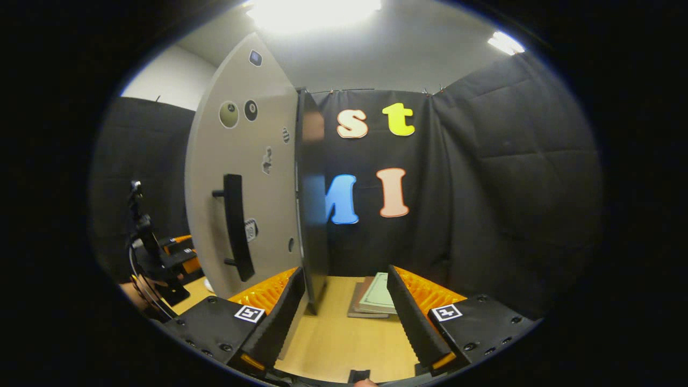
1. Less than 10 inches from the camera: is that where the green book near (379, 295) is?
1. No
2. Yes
1.
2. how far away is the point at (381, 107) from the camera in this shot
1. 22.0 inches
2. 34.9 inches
2.
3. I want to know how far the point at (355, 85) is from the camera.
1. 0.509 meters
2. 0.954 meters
2.
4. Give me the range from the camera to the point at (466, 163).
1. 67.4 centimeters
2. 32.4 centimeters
1.
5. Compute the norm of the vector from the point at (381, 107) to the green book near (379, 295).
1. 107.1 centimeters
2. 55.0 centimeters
1.
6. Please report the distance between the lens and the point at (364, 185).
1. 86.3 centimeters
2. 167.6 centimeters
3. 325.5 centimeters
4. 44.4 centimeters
1.
